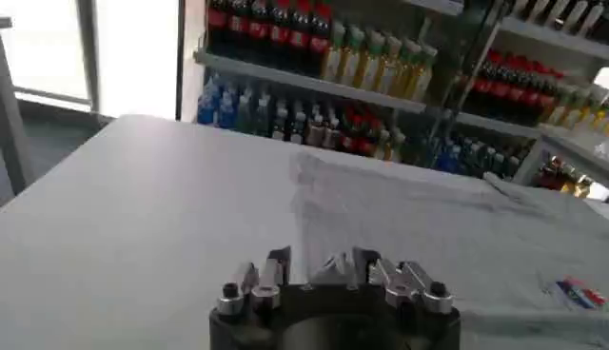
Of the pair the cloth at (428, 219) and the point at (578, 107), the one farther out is the point at (578, 107).
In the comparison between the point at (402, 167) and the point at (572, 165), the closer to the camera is the point at (402, 167).
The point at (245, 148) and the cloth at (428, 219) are two hundred fifty-nine millimetres apart.
